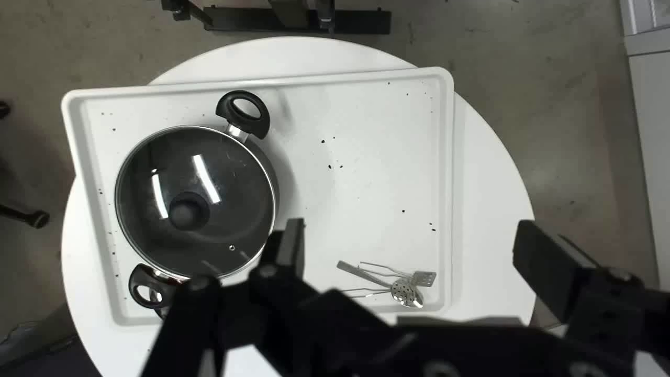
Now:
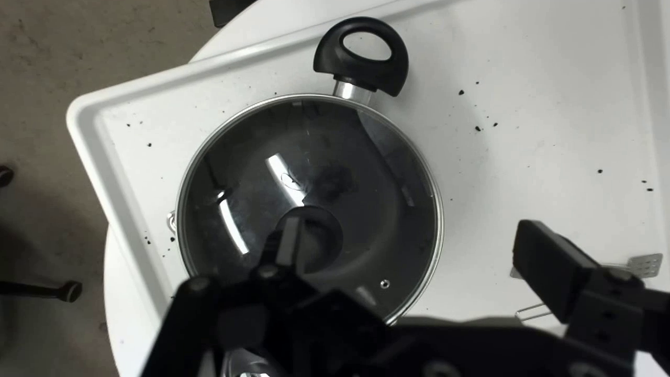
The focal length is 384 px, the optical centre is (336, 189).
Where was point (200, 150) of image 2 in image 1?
[141, 144]
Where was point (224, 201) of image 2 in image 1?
[156, 175]
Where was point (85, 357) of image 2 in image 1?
[39, 279]
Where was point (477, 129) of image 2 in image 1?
[329, 166]
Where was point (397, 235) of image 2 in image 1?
[261, 223]
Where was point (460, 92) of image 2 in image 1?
[322, 141]
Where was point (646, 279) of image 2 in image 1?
[424, 288]
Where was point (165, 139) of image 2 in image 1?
[124, 127]
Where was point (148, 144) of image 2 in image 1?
[113, 129]
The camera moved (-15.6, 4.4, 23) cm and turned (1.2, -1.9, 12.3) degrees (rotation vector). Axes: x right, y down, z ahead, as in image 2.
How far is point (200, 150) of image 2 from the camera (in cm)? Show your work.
Match in image 1: (141, 144)
Lens distortion: small
Without the rotation = (141, 144) rotated by (-1.2, 1.9, -12.3) degrees = (153, 193)
Shift in x = 153 - 200 = -47 px
Pixels from centre = 153 - 336 = -183 px
Depth = (focal length · move right - pixels from centre · move ahead) / shift = (384 · (-15.6) - (-183) · 23) / (-47) = (-5990.4 - (-4209)) / (-47) = -1781.4 / (-47) = 37.9 cm
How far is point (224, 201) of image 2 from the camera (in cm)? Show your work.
Match in image 1: (156, 175)
Lens distortion: small
Without the rotation = (156, 175) rotated by (-1.2, 1.9, -12.3) degrees = (173, 220)
Shift in x = 173 - 224 = -51 px
Pixels from centre = 173 - 336 = -163 px
Depth = (focal length · move right - pixels from centre · move ahead) / shift = (384 · (-15.6) - (-163) · 23) / (-51) = (-5990.4 - (-3749)) / (-51) = -2241.4 / (-51) = 43.9 cm
